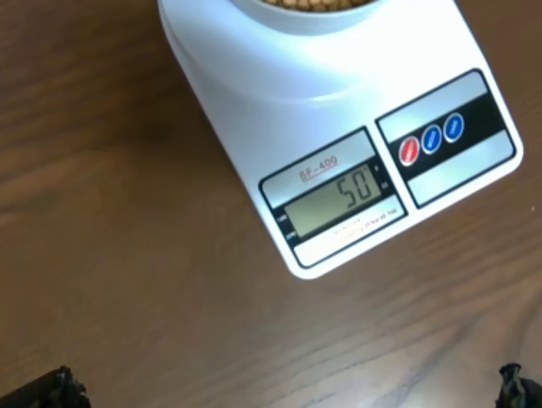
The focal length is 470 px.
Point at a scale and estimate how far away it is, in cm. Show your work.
Position in the image: (263, 109)
Edge pixels: (220, 138), (459, 10)
Size in pixels = √((459 - 220)² + (138 - 10)²) = 271 px
Actual size ≈ 15.1 cm
Distance from the camera = focal length × actual size / size in pixels = 470 × 15.1 / 271 = 26.2 cm
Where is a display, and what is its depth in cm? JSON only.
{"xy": [343, 196], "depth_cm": 25.6}
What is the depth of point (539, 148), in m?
0.281
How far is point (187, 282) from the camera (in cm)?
26.9
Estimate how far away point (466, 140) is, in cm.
26.1
